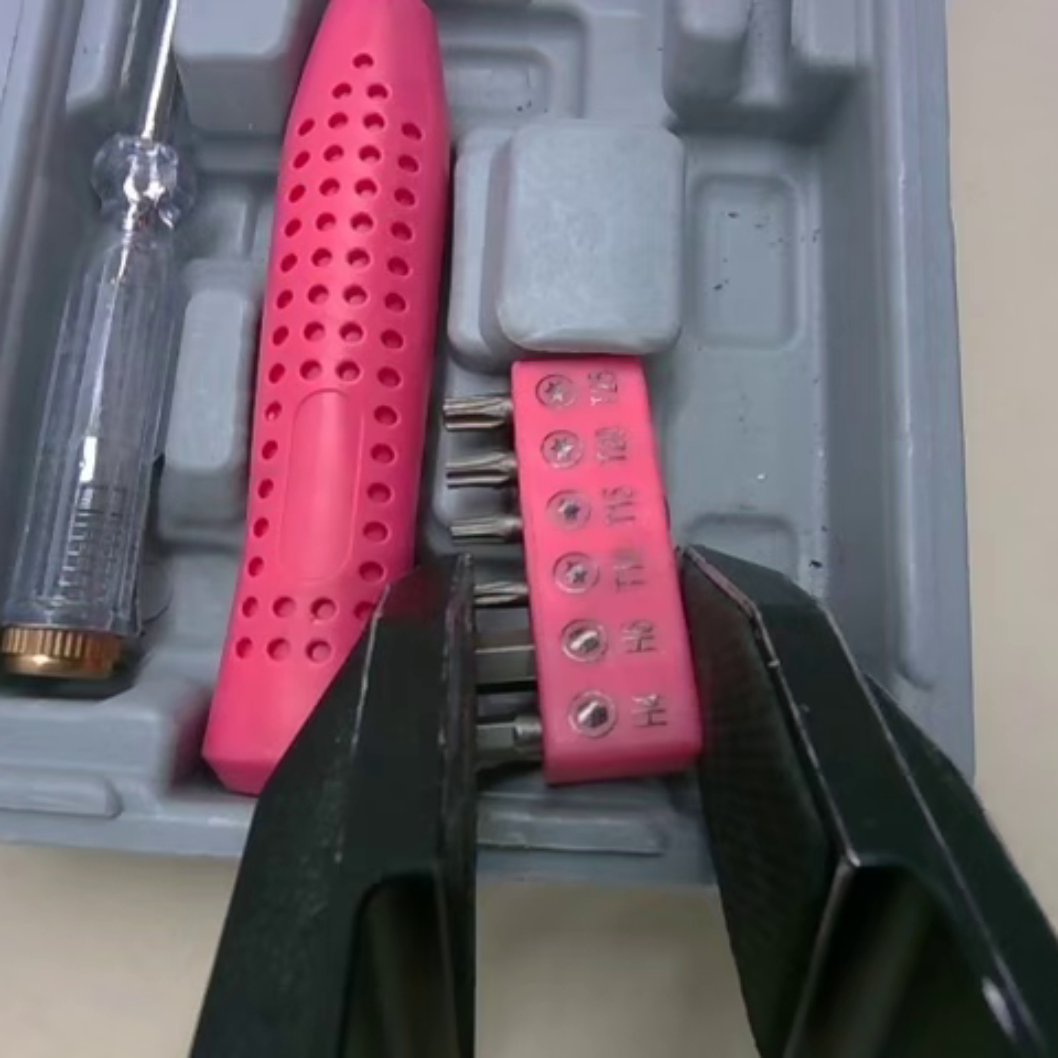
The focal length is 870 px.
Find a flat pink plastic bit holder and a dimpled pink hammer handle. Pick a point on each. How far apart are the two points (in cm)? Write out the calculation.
Flat pink plastic bit holder: pixel (607, 576), depth ≈ 9.6 cm
Dimpled pink hammer handle: pixel (342, 439), depth ≈ 10.0 cm
Offset across the image ≈ 3.4 cm
Depth offset = 10.0 - 9.6 = 0.4 cm
Straight-line distance = sqrt(offset across the image^2 + depth offset^2) = sqrt(3.4^2 + 0.4^2) = 3.4 cm
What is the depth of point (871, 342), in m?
0.101
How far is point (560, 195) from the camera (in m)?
0.105
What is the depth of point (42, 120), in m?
0.106
